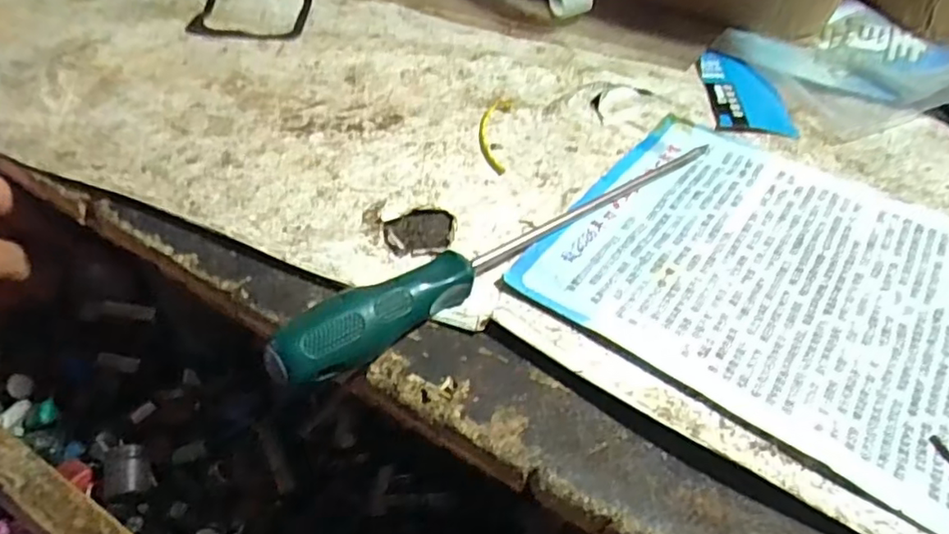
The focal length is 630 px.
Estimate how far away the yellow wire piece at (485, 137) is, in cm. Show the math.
Edge pixels: (504, 100), (498, 175)
Real size parallel to the image plane: about 4.7 cm
Size in the image = sqrt((504 - 498)^2 + (175 - 100)^2) = 75 px
Depth = focal length * real size / size in the image = 630 * 4.7 / 75 = 39.5 cm
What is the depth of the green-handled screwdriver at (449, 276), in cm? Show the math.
Edge pixels: (265, 369), (707, 148)
Real size parallel to the image plane: about 24.1 cm
Size in the image = sqrt((707 - 265)^2 + (369 - 148)^2) = 494 px
Depth = focal length * real size / size in the image = 630 * 24.1 / 494 = 30.7 cm
